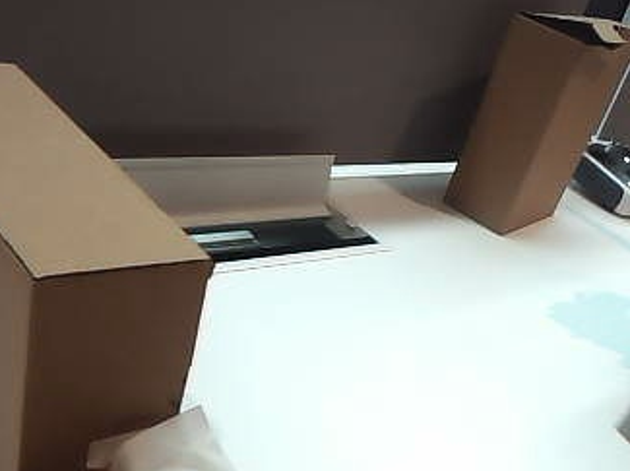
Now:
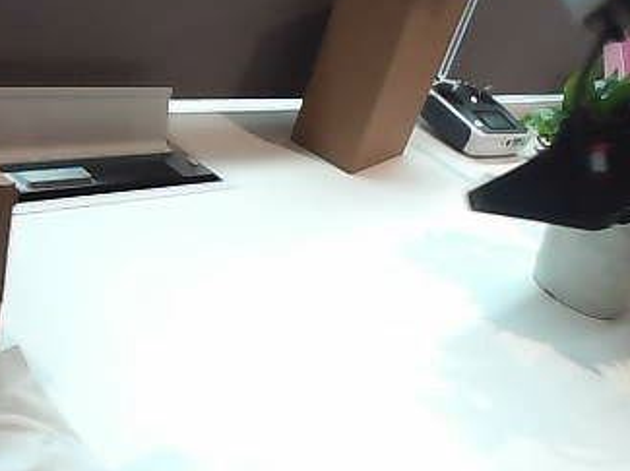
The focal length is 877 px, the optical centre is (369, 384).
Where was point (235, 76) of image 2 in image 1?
[392, 142]
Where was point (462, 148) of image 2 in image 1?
[613, 208]
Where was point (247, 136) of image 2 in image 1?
[401, 199]
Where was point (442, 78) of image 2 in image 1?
[595, 139]
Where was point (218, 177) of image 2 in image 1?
[374, 239]
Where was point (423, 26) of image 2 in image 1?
[581, 91]
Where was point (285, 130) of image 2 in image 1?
[439, 193]
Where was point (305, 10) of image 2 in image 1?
[462, 78]
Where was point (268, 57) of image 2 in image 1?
[424, 122]
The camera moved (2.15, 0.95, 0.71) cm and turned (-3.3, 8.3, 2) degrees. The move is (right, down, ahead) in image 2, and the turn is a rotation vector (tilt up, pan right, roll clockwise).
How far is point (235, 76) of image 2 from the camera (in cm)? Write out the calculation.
Same point in image 1: (392, 142)
Lens distortion: small
Corrected for the turn = (392, 142) rotated by (3.3, -8.3, -2) degrees = (254, 86)
Parallax in x = 254 - 235 = 19 px
Pixels from centre = 254 - 369 = -115 px
Depth = (focal length · move right - pixels from centre · move ahead) / parallax = (877 · 2.15 - (-115) · 0.71) / 19 = (1885.55 - (-81.65)) / 19 = 1967.2 / 19 = 103.5 cm
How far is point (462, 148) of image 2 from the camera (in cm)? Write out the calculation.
Same point in image 1: (613, 208)
Lens distortion: small
Corrected for the turn = (613, 208) rotated by (3.3, -8.3, -2) degrees = (476, 154)
Parallax in x = 476 - 462 = 14 px
Pixels from centre = 476 - 369 = 107 px
Depth = (focal length · move right - pixels from centre · move ahead) / parallax = (877 · 2.15 - 107 · 0.71) / 14 = (1885.55 - 75.97) / 14 = 1809.58 / 14 = 129.3 cm
